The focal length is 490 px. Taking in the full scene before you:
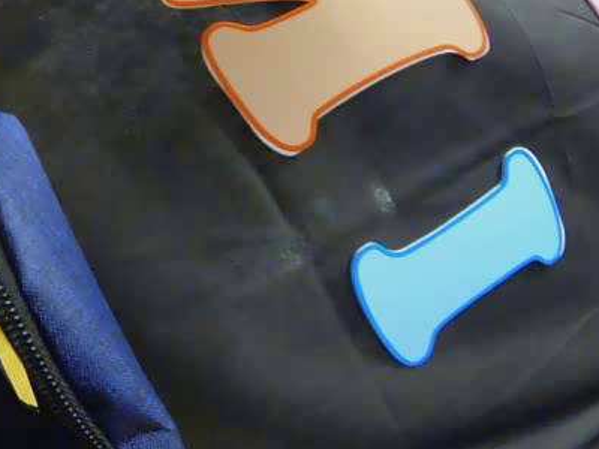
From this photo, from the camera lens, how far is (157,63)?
41.9cm

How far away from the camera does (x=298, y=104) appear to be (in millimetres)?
455

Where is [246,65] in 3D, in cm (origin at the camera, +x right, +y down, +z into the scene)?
(-4.1, -17.4, 43.7)

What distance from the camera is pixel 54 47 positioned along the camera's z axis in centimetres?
39.4

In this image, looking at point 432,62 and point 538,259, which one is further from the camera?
point 538,259

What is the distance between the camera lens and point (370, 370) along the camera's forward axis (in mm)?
518

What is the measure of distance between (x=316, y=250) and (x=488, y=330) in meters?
0.257

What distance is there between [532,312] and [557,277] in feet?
0.212

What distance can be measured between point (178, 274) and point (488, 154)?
1.227 feet

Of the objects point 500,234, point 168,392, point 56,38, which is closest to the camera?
point 56,38

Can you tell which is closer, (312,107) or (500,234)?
(312,107)

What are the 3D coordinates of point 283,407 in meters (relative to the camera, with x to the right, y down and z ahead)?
(-0.011, 0.230, 0.501)

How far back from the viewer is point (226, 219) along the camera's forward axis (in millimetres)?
458

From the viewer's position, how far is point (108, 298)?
0.442 meters

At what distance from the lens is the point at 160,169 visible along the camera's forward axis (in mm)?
436

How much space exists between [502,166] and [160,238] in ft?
1.284

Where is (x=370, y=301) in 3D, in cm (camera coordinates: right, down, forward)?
(7.8, 9.0, 50.5)

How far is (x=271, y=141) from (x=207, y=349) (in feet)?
0.811

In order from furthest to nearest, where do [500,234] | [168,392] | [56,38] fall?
1. [500,234]
2. [168,392]
3. [56,38]

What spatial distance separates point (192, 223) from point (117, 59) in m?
0.197

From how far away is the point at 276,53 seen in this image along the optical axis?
17.34 inches

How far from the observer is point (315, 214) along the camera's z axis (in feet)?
1.567

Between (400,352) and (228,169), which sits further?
(400,352)
